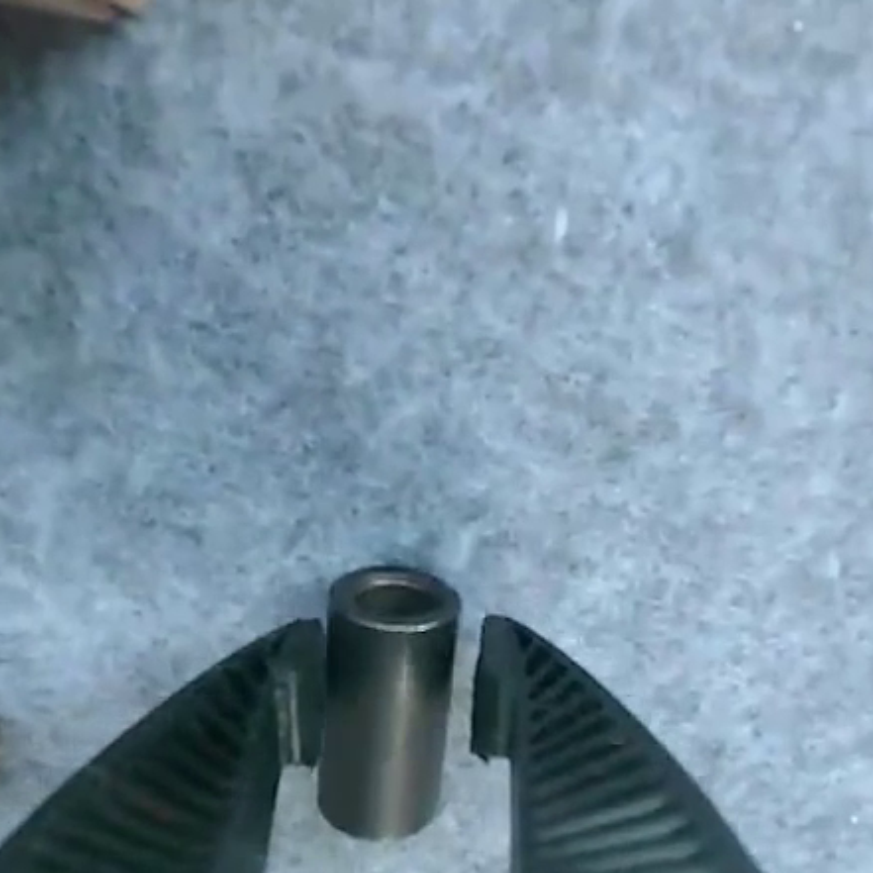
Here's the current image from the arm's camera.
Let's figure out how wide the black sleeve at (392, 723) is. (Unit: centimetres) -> 1.5 cm.
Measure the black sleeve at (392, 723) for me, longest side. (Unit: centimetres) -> 3.5 cm.
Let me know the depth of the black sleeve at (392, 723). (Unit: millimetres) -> 109 mm.
